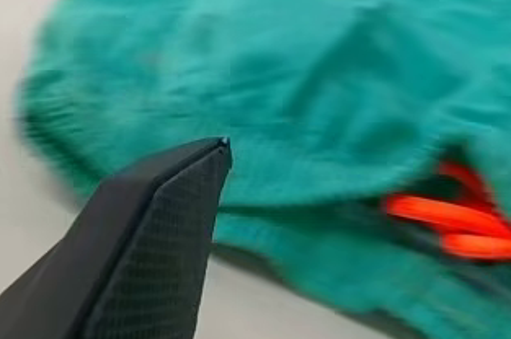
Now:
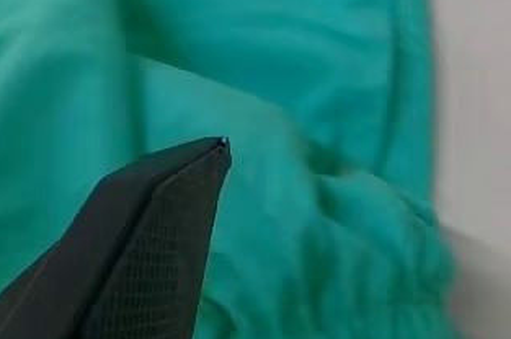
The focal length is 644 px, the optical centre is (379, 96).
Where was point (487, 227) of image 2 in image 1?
out of view
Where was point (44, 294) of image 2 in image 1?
on the gripper
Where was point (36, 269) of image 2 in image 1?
on the gripper
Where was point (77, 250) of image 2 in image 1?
on the gripper
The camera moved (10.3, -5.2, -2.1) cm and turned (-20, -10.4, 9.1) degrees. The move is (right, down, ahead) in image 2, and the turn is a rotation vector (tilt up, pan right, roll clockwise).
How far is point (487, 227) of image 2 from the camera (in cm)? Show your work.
Match in image 1: out of view, so can't triangulate
Depth ~ 19.1 cm
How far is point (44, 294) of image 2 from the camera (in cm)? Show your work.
Match in image 1: it moves with the camera, so can't triangulate
Depth ~ 6.1 cm
